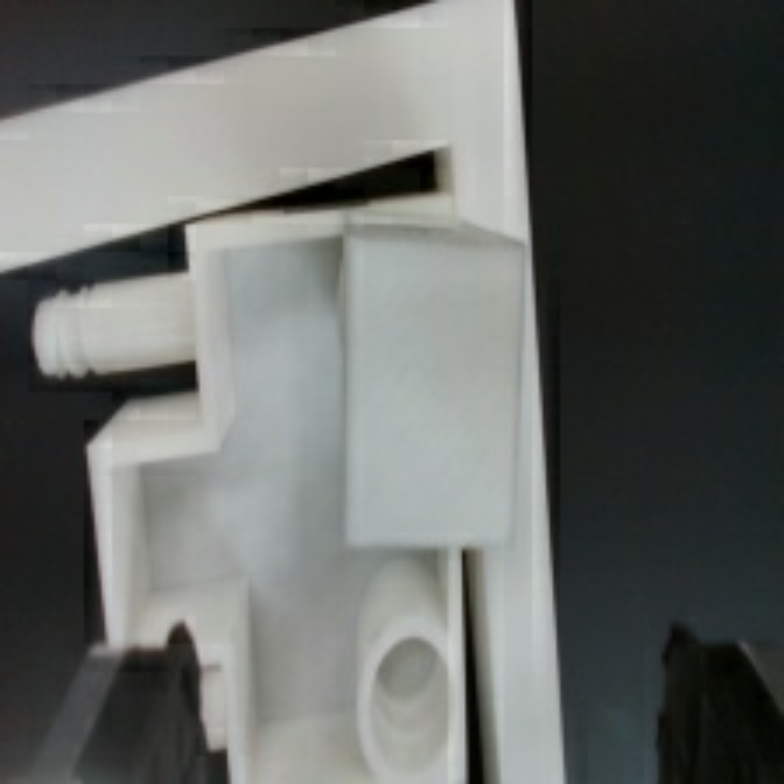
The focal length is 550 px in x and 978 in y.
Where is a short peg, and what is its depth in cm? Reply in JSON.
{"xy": [78, 337], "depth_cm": 16.0}
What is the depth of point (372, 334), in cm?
9.2
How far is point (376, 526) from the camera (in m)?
0.10
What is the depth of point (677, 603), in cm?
20.2
